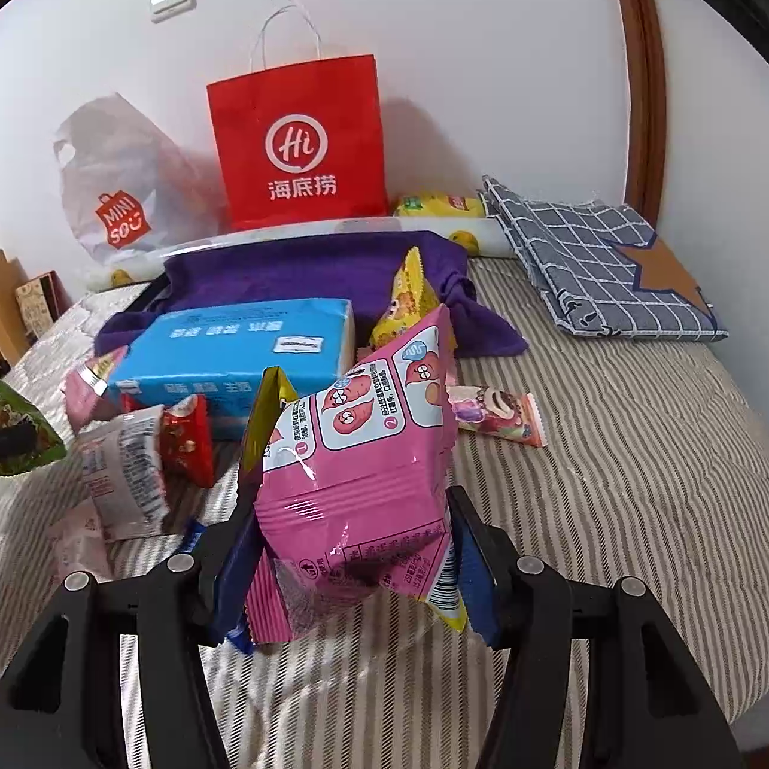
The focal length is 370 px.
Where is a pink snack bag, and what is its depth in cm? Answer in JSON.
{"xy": [365, 458], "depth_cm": 9.3}
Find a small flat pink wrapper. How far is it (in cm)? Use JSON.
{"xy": [498, 416], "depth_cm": 20.1}
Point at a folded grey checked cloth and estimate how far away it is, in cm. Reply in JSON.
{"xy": [599, 260], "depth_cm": 34.7}
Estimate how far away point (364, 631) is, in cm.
13.8
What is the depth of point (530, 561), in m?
0.07
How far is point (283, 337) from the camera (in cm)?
20.5
